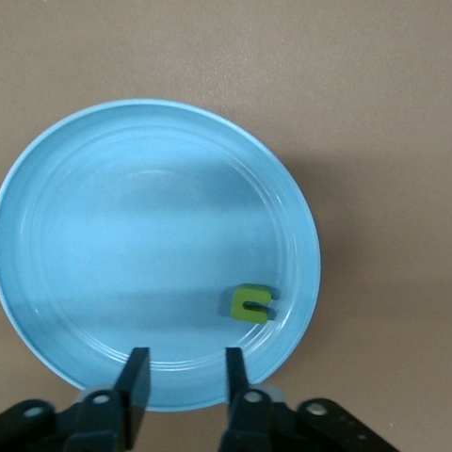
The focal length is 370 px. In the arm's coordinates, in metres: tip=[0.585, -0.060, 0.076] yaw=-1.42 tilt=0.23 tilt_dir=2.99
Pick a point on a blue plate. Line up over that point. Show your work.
Blue plate: at (144, 207)
Spot straight below the gripper: (201, 289)
Error right in the image ≈ -0.034 m
Error up in the image ≈ 0.055 m
Image right, in the arm's axes = (cos(yaw), sin(yaw)) = (cos(-1.42), sin(-1.42)) = (0.150, -0.989)
Image up, in the arm's axes = (-sin(yaw), cos(yaw)) = (0.989, 0.150)
Move = error right × image right + error up × image up = -0.034 × (0.150, -0.989) + 0.055 × (0.989, 0.150) = (0.049, 0.042) m
New position = tip + move = (0.585, -0.060) + (0.049, 0.042) = (0.634, -0.018) m
Distance to move = √(0.049² + 0.042²) = 0.065 m
Lined up already (within 0.02 m)? 0.065 ≥ 0.02, so no
